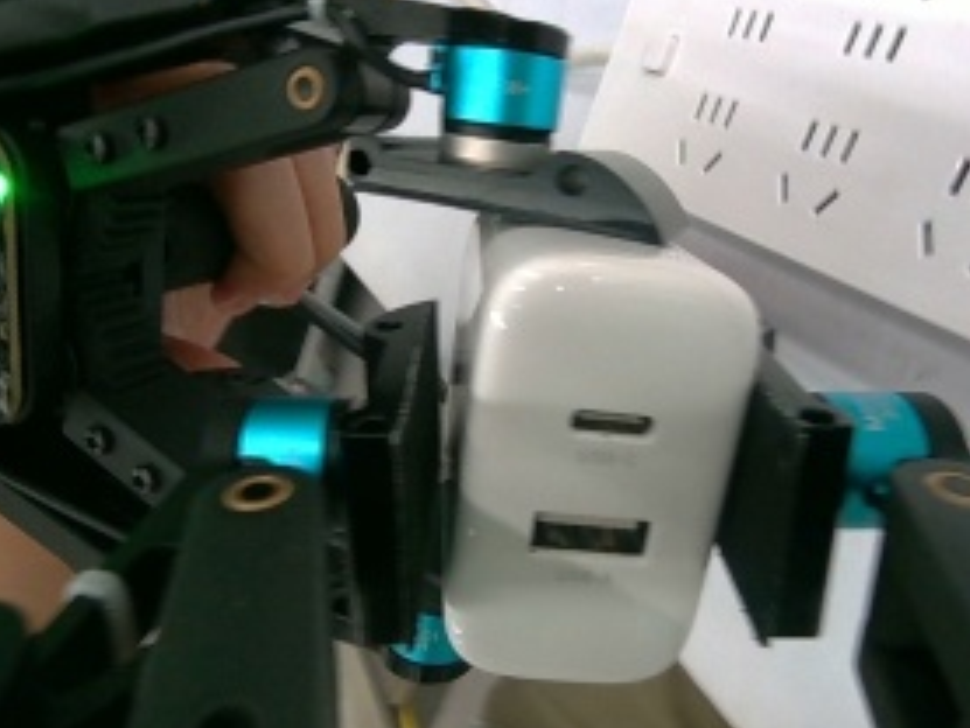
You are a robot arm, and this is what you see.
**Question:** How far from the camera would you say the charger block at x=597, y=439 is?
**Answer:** It's roughly 6 cm from the lens.

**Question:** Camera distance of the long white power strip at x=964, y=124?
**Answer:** It's roughly 16 cm from the lens.

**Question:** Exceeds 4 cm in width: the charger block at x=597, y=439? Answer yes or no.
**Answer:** no

